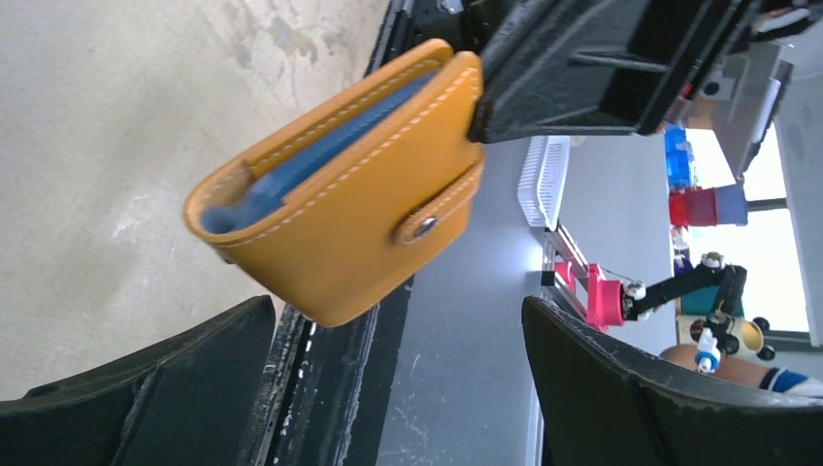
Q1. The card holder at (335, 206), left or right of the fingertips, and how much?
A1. Seen from the wrist camera, the card holder at (335, 206) is offset from the fingertips by 0.011 m to the left.

